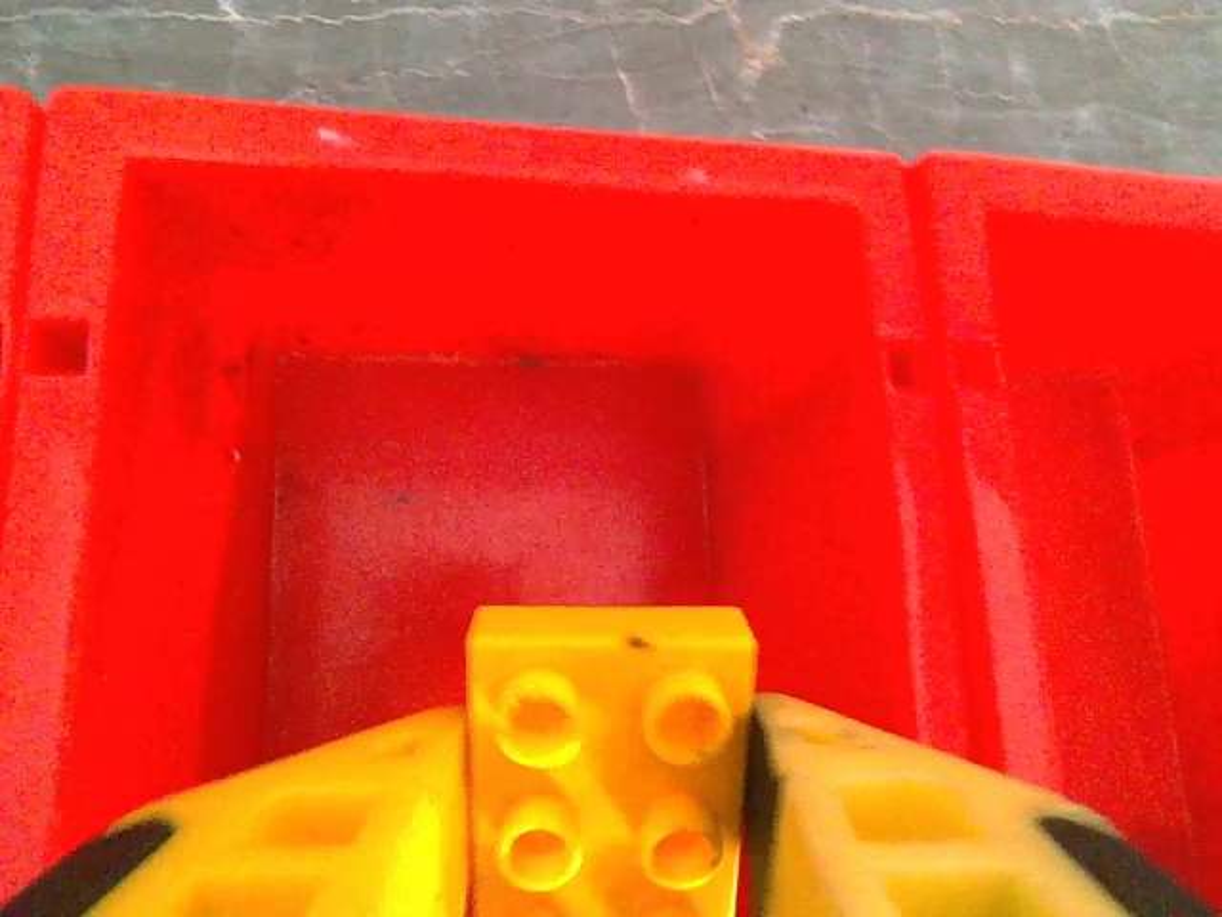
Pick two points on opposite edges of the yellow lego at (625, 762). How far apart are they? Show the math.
Physical span ≈ 3.0 cm
Edges: (470, 762), (743, 762)
Apparent span = 743 - 470 = 273 px
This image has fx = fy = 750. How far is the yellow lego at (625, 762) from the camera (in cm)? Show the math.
Depth = focal length · physical span / apparent span = 750 · 3.0 / 273 = 8.2 cm
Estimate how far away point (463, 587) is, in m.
0.165
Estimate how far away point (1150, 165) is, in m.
0.225
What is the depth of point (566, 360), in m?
0.177
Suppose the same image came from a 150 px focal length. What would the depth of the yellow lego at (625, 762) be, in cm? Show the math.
Depth = focal length · physical span / apparent span = 150 · 3.0 / 273 = 1.6 cm
